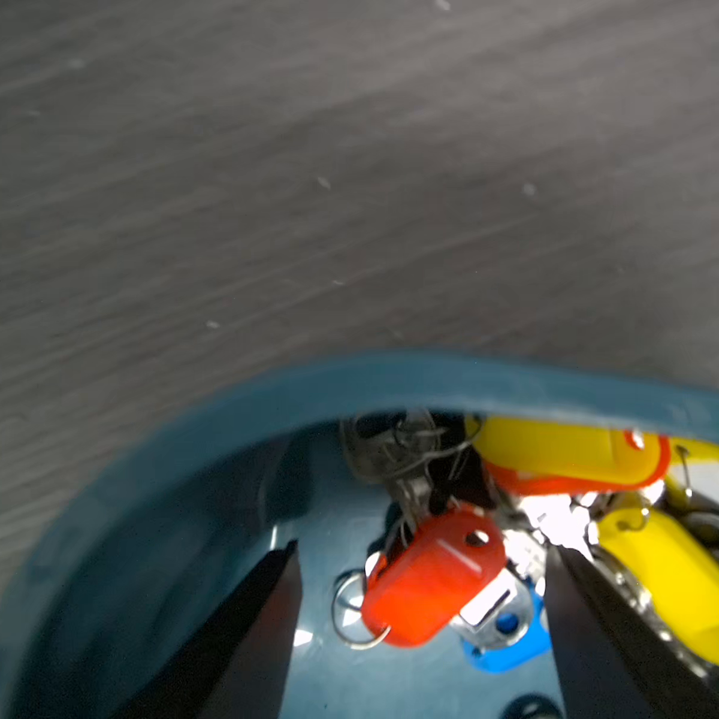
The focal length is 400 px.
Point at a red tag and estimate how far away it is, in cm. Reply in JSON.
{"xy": [454, 558], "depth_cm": 9.7}
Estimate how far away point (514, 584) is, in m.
0.108
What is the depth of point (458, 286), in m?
0.106
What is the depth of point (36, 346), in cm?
9.8
